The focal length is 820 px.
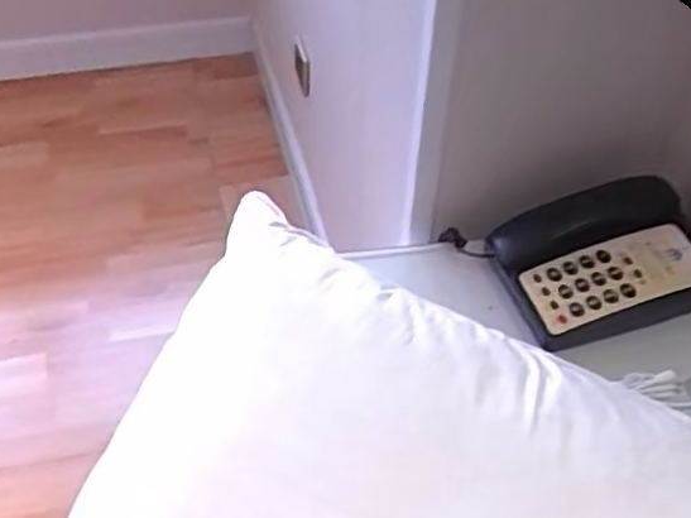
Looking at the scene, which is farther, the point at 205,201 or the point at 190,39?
the point at 190,39

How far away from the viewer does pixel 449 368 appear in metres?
0.605

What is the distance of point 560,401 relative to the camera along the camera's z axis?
1.915ft

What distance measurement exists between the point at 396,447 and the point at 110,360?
1052 mm

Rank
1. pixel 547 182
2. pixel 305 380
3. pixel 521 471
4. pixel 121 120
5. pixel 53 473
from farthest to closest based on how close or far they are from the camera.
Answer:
pixel 121 120 → pixel 53 473 → pixel 547 182 → pixel 305 380 → pixel 521 471

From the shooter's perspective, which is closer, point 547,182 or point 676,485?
point 676,485

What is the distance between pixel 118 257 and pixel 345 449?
4.168 feet

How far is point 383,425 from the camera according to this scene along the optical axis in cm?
57.7

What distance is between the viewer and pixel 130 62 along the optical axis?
7.152ft

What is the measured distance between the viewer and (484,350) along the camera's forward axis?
0.624m

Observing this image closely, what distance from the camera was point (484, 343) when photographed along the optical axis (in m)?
0.631

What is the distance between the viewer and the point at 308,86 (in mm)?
1780

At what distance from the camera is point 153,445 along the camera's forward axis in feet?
2.079

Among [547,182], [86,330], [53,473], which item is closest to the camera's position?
[547,182]

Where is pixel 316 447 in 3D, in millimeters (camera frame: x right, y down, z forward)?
(-21, 134, 584)

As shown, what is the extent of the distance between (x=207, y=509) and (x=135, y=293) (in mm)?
1057

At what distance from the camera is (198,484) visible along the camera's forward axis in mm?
597

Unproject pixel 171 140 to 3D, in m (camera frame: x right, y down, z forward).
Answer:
(-0.433, -0.293, 2.032)

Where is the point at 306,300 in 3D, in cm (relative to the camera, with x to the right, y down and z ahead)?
(-3.2, 3.3, 66.6)

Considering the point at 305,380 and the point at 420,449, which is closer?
the point at 420,449

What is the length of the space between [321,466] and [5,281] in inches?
48.88

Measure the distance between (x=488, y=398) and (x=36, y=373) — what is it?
1.130 metres

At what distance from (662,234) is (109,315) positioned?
1055mm
